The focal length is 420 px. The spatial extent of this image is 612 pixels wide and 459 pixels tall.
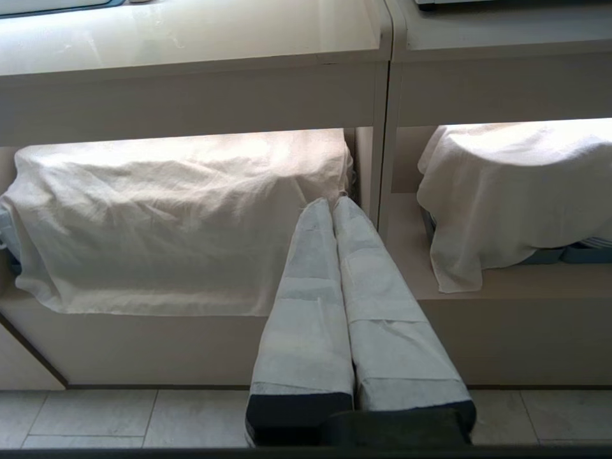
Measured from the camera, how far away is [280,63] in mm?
512

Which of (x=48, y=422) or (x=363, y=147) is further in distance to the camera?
(x=48, y=422)

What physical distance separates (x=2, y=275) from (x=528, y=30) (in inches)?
43.11

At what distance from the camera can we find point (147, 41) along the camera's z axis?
585 mm

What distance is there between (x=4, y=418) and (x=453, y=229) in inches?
50.65

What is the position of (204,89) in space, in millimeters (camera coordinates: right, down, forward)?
(-131, -181, 539)

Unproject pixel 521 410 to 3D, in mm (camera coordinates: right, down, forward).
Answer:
(553, 467, 1071)

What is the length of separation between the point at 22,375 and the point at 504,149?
4.262ft

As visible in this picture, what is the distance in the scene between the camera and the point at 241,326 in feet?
3.007

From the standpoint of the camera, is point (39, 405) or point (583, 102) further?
point (39, 405)

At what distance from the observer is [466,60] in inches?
19.94

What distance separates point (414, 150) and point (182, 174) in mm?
519

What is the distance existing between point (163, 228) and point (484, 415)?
912mm

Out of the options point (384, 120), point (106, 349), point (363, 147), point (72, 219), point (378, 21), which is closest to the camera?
point (378, 21)

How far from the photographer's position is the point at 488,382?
1086 mm

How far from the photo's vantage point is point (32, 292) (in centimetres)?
89.7

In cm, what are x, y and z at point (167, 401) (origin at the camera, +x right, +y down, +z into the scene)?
(-38.3, 47.5, 113.4)

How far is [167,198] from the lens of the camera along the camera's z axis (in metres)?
0.845

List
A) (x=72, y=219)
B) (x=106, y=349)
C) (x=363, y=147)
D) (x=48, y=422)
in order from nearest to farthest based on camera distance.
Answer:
(x=363, y=147) < (x=72, y=219) < (x=106, y=349) < (x=48, y=422)

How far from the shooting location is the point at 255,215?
82.1 centimetres

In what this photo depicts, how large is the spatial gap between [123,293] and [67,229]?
17.9 centimetres

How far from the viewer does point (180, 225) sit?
845 millimetres

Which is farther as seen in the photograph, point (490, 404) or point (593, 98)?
point (490, 404)
